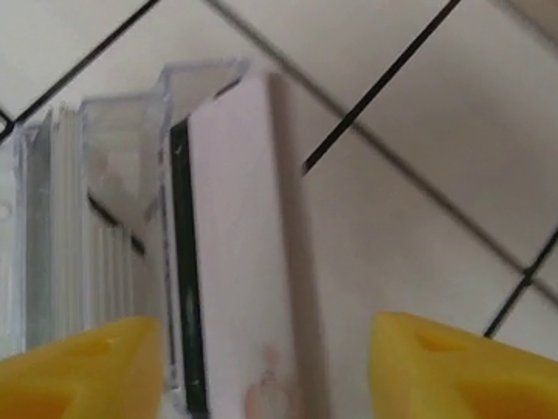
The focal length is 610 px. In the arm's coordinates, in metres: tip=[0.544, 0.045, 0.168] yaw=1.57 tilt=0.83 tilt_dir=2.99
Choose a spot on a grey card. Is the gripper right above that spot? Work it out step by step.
Grey card: pixel (245, 241)
Going straight down, the gripper lands at: (231, 348)
Gap right in the image ≈ 0.003 m
Gap up in the image ≈ 0.023 m
Image right, in the arm's axes = (cos(yaw), sin(yaw)) = (cos(1.57), sin(1.57)) = (0.001, 1.000)
Image up, in the arm's axes = (-sin(yaw), cos(yaw)) = (-1.000, 0.001)
Move = gap right × image right + gap up × image up = 0.003 × (0.001, 1.000) + 0.023 × (-1.000, 0.001) = (-0.023, 0.003) m
New position = tip + move = (0.544, 0.045) + (-0.023, 0.003) = (0.521, 0.048) m
Distance to move = √((-0.023)² + 0.003²) = 0.023 m
Lined up (within 0.02 m)? 0.023 ≥ 0.02, so no
